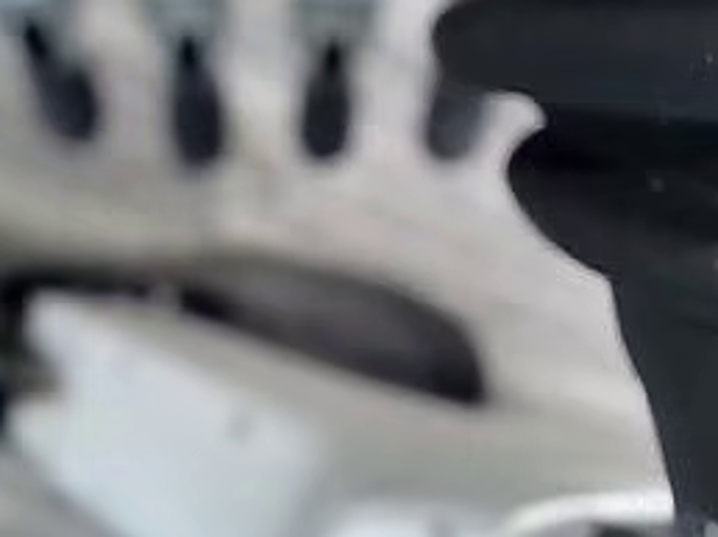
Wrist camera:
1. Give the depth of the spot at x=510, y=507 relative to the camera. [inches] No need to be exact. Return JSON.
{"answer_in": 5}
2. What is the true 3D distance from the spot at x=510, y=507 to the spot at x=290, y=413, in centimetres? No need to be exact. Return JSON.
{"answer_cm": 6}
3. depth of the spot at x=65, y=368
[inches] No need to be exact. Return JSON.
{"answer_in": 10}
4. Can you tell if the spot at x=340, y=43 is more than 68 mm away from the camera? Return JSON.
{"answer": true}
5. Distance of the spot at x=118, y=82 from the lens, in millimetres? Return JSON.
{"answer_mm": 363}
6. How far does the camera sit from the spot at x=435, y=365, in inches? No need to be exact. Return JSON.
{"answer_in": 15}
